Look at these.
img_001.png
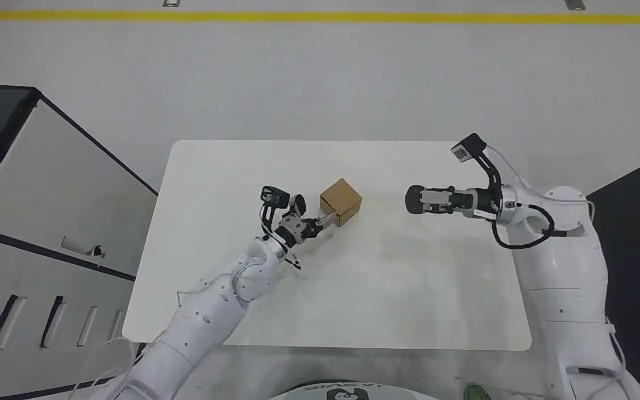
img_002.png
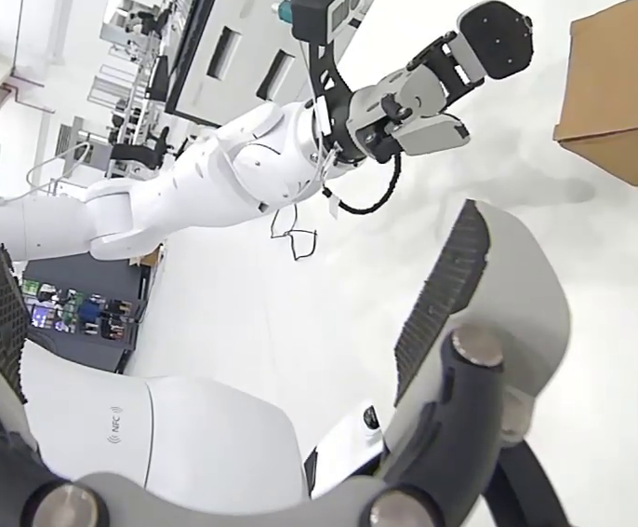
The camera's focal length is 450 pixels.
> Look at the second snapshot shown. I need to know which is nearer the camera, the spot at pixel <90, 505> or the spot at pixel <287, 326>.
the spot at pixel <90, 505>
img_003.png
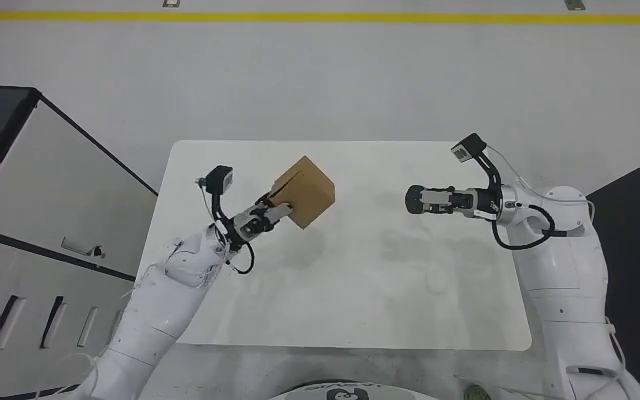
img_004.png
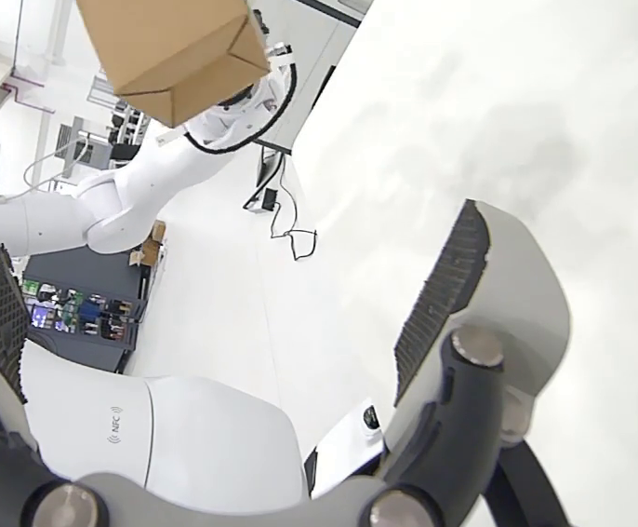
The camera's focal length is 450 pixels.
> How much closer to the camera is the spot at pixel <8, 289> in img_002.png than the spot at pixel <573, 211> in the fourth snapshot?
25.5 centimetres
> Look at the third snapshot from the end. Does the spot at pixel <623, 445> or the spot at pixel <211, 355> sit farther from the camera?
the spot at pixel <211, 355>
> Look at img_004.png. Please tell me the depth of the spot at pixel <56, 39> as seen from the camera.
535.2 centimetres
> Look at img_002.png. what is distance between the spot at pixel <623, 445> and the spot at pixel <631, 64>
22.0 centimetres
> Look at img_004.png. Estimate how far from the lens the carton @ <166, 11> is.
20.9 centimetres
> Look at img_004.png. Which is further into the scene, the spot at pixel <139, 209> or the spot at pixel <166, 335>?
the spot at pixel <166, 335>
